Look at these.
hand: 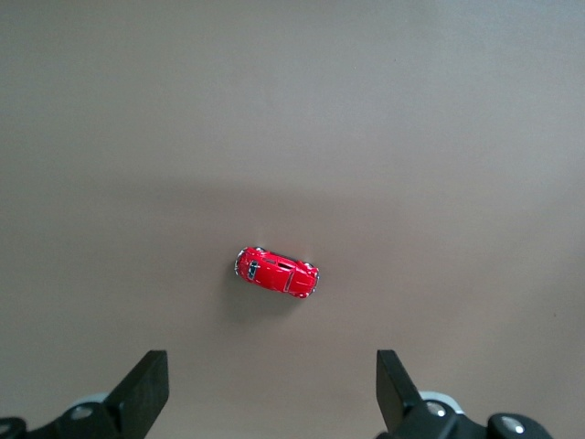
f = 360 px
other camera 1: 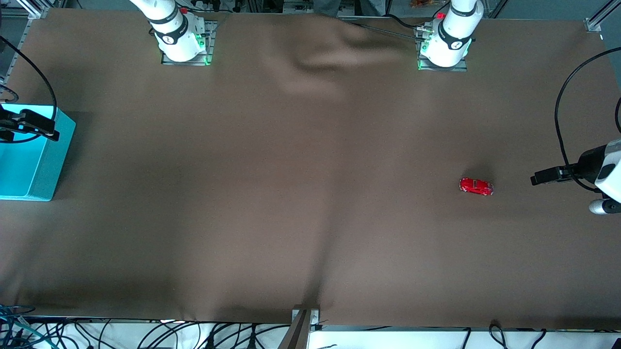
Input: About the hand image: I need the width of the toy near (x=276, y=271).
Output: 1.8 inches
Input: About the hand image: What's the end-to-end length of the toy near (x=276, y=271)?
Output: 4.3 inches
